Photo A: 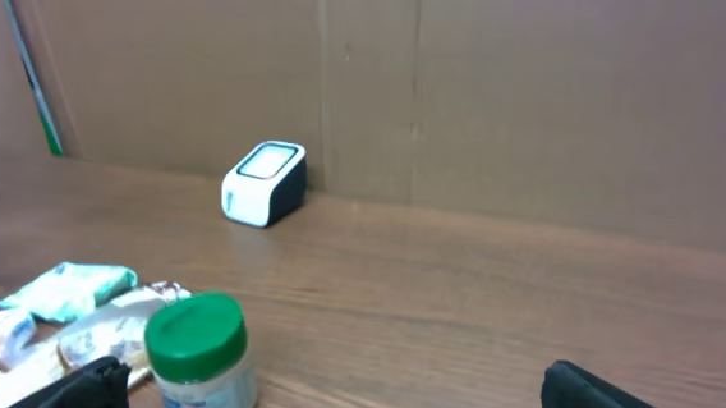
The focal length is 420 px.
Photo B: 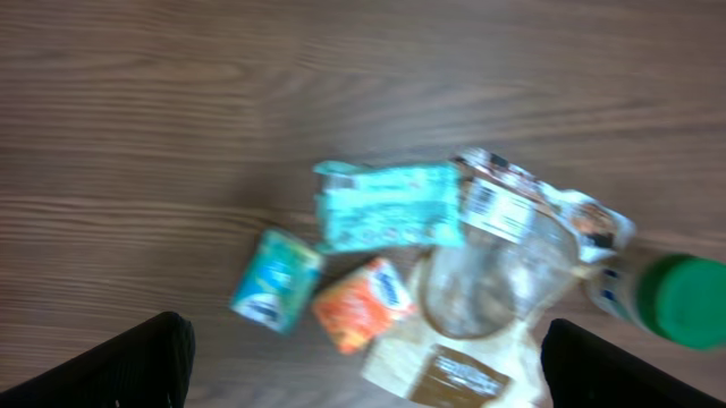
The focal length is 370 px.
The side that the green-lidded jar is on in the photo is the right.
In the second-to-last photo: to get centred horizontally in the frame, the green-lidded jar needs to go right.
